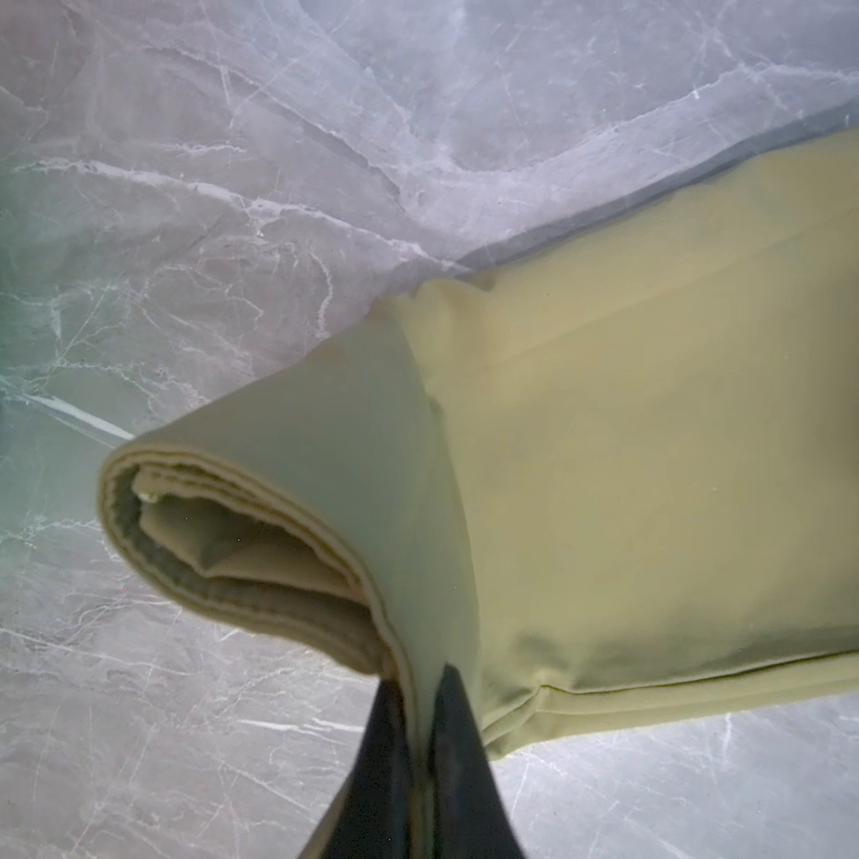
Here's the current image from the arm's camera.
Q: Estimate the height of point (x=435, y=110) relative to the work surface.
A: 0.0 centimeters.
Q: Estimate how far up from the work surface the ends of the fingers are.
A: 15.0 centimeters.
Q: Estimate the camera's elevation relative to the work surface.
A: 24.2 centimeters.
